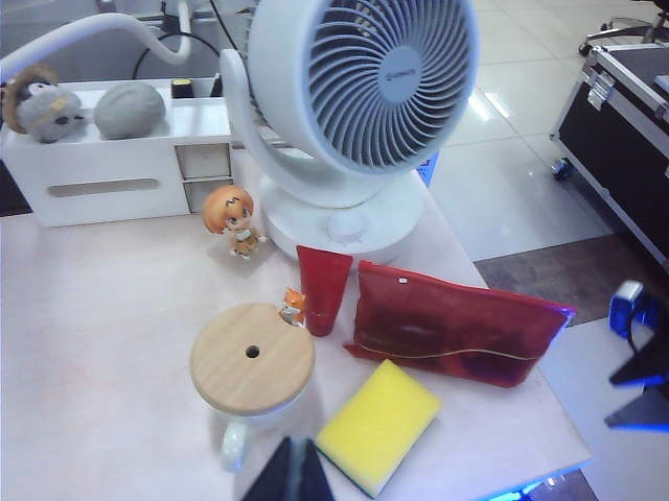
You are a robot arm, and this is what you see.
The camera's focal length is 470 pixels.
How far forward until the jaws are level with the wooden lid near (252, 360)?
24.1 cm
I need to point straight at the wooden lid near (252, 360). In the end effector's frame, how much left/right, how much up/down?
left: 7.0 cm and down: 19.5 cm
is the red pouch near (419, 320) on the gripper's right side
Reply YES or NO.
YES
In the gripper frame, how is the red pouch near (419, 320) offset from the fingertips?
right: 8.1 cm, down: 20.7 cm and forward: 31.2 cm
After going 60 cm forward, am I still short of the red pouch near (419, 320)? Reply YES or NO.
NO
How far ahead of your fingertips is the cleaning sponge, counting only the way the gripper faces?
22.1 cm
